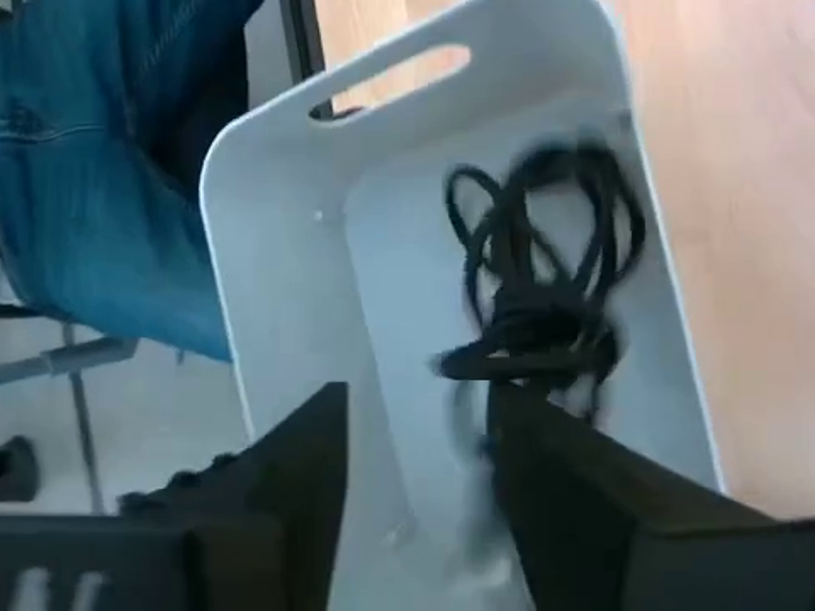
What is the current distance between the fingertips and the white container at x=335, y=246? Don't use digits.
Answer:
five inches
